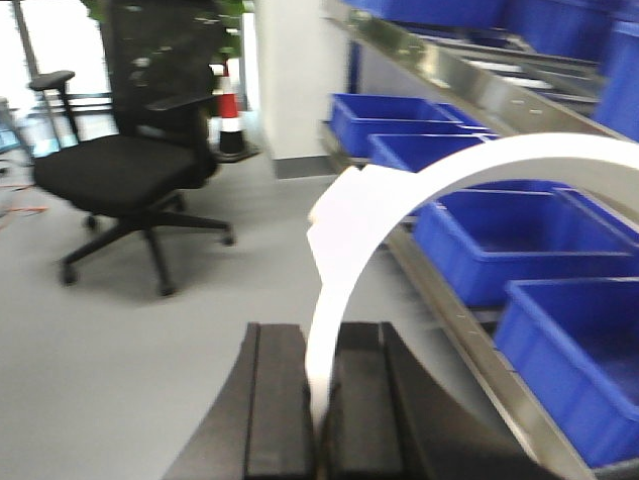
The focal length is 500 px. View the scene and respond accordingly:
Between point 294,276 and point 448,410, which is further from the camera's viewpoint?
point 294,276

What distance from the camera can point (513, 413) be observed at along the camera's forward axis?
0.98 m

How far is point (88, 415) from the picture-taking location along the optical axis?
1.36 metres

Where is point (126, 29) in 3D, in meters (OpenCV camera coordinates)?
(-0.688, -0.752, 1.795)

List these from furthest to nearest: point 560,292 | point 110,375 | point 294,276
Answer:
point 294,276
point 110,375
point 560,292

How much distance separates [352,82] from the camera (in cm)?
205.0

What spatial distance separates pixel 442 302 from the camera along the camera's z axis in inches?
45.76

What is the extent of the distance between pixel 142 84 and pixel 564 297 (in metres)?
1.57

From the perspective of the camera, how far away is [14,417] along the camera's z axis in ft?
4.44

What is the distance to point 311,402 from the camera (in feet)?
0.31

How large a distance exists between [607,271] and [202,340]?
1130 millimetres

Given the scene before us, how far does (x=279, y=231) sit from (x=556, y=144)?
200.2 centimetres

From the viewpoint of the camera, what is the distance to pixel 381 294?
5.848ft

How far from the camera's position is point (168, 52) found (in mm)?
1824

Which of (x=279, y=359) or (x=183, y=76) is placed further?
(x=183, y=76)

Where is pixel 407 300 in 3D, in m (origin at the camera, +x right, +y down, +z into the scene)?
(0.306, 0.211, 1.756)

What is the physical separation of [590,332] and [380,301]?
75.7 centimetres

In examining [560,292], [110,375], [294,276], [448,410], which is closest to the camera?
[448,410]

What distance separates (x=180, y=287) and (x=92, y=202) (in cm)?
45.5

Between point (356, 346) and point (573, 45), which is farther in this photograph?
point (573, 45)

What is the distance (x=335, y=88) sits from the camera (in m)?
2.14

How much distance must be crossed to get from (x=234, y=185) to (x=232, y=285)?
2.594 ft

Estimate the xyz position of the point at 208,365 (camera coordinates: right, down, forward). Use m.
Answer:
(-0.327, 0.370, 1.505)
